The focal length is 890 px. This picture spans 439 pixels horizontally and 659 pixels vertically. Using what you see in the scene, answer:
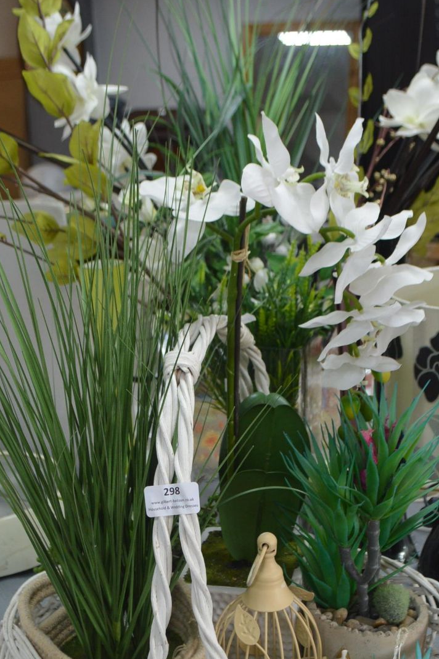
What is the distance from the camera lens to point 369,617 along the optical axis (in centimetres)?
75

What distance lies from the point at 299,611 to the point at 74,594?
18cm

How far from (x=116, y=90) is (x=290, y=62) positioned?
14.1 inches

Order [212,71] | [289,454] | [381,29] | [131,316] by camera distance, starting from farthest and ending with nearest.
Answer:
[381,29], [212,71], [289,454], [131,316]

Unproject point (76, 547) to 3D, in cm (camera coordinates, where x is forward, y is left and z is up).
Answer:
(68, 11, -17)

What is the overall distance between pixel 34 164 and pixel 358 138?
485cm

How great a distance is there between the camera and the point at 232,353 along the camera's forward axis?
0.80 meters

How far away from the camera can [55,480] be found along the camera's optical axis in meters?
0.67

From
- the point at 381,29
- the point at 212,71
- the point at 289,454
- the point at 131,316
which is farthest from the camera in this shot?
the point at 381,29

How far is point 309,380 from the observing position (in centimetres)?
100

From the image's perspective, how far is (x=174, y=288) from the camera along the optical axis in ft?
2.20

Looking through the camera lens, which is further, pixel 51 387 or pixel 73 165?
pixel 73 165

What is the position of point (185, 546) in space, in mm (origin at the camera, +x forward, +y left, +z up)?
(565, 22, -139)

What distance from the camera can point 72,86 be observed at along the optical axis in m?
0.86

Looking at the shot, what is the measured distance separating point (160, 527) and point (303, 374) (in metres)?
0.44

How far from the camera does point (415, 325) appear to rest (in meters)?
0.87

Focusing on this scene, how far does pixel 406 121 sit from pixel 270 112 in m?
0.22

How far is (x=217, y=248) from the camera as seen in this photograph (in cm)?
111

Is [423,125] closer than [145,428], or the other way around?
[145,428]

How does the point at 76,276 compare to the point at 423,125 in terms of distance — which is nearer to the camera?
the point at 76,276

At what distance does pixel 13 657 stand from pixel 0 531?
1.03 feet

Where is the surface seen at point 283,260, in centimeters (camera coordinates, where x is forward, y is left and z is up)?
(112, -8, 9)

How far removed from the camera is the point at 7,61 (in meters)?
6.13
